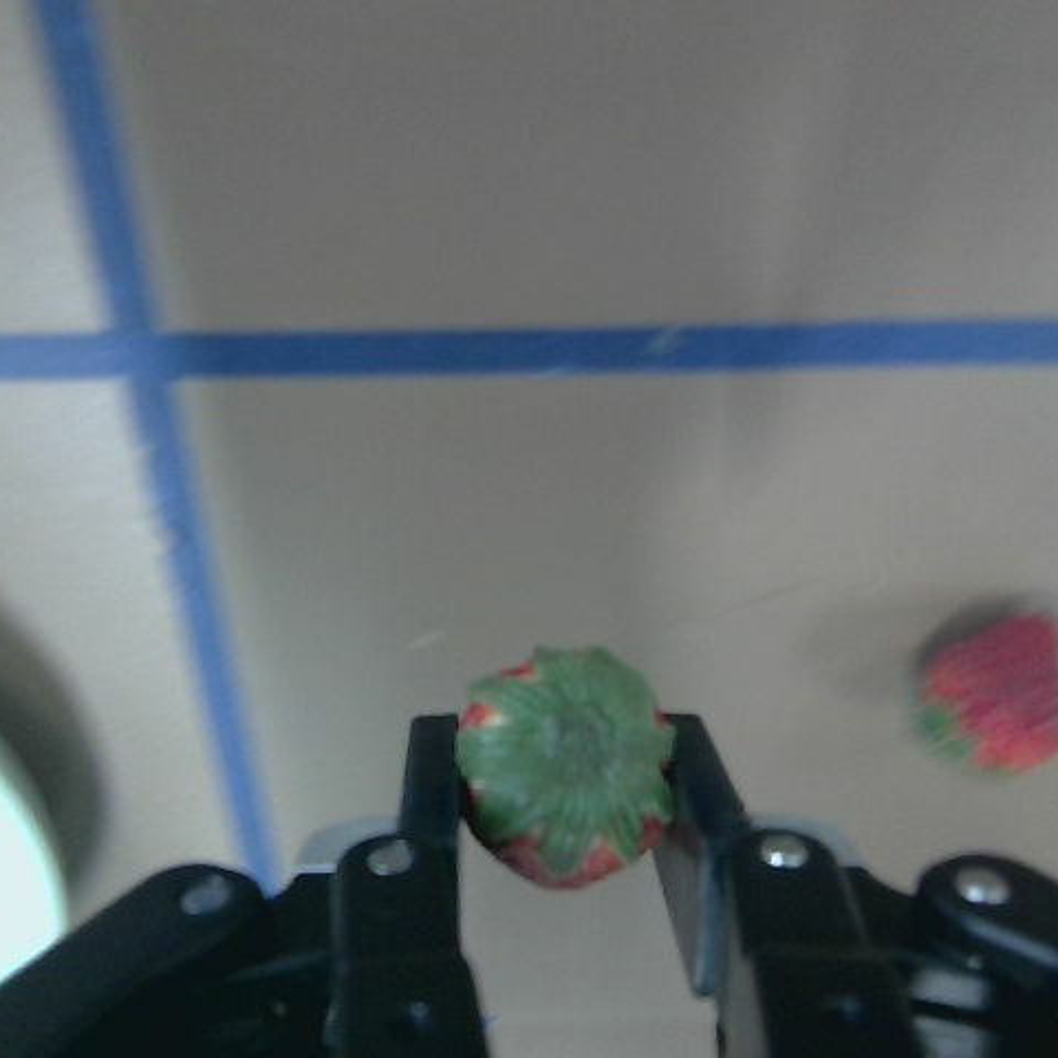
<question>width of the strawberry near [563, 732], in inches? Number only.</question>
<answer>1.0</answer>
